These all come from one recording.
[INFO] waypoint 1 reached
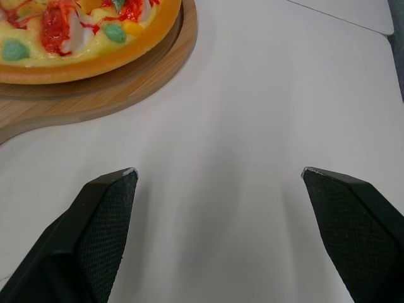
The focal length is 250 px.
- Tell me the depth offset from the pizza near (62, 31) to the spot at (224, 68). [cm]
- ~6.0 centimetres
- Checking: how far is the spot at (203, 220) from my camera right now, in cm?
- ~12.9 centimetres
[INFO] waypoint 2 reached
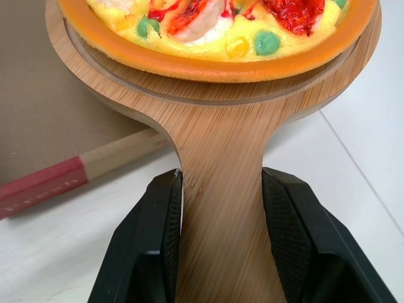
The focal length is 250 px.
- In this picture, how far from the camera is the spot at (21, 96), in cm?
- ~16.7 centimetres
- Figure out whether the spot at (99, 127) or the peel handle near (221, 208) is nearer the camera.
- The peel handle near (221, 208)
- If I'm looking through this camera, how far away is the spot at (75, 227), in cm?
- ~14.8 centimetres
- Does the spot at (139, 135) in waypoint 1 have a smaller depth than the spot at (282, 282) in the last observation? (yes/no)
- No
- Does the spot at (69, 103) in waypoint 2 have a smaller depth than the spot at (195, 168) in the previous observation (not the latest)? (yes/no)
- No
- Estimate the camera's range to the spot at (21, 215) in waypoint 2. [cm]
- ~14.1 centimetres
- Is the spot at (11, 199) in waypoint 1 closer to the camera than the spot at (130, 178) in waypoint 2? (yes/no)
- Yes
